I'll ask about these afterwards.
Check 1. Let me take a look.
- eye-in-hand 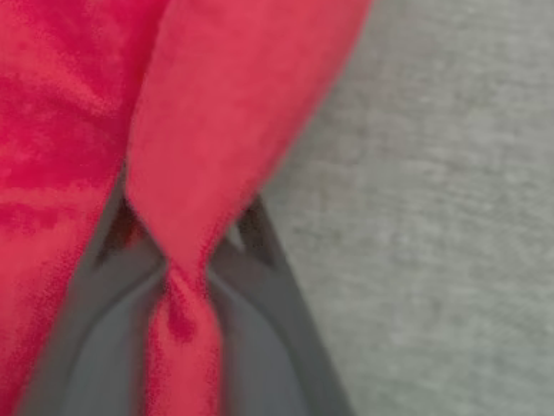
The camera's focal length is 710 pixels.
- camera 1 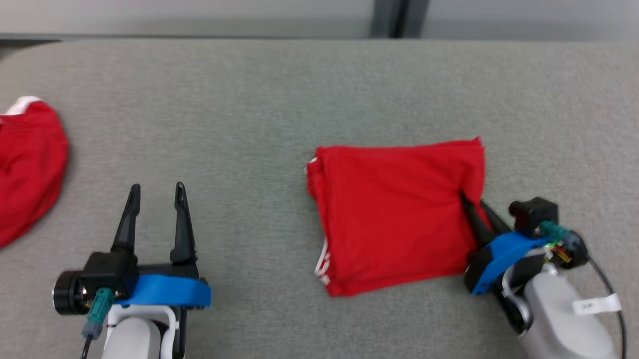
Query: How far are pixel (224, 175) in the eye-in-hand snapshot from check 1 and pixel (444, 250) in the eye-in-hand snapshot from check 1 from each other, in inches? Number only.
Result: 1.4
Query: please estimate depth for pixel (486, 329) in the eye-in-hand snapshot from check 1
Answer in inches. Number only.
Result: 3.9
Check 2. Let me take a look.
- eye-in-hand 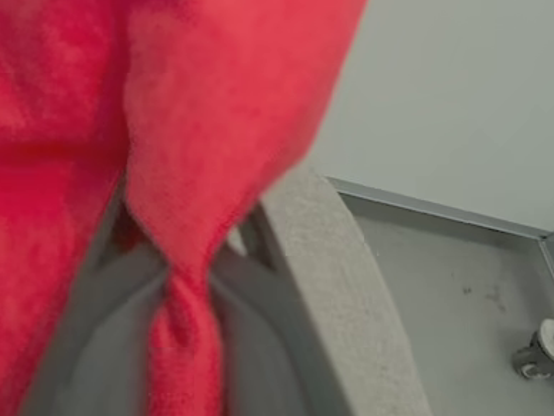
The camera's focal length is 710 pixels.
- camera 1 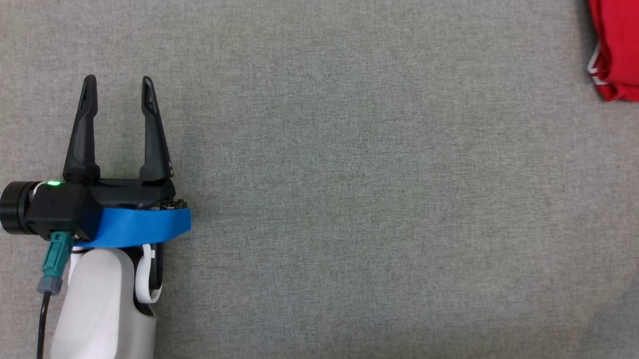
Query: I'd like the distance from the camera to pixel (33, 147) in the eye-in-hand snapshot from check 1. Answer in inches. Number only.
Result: 4.2
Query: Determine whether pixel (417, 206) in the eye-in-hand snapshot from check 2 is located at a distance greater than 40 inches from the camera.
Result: no
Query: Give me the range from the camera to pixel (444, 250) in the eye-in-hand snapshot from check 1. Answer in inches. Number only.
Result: 4.1
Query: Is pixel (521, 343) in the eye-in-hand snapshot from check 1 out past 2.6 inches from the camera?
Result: yes
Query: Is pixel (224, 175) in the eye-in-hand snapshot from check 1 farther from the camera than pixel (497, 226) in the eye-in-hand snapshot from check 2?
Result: no
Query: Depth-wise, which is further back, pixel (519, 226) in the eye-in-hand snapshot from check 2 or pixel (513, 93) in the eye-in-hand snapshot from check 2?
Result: pixel (519, 226) in the eye-in-hand snapshot from check 2
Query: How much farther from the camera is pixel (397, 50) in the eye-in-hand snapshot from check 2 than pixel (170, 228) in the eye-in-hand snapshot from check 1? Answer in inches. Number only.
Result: 19.7
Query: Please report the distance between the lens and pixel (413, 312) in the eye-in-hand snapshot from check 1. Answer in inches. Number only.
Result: 4.0
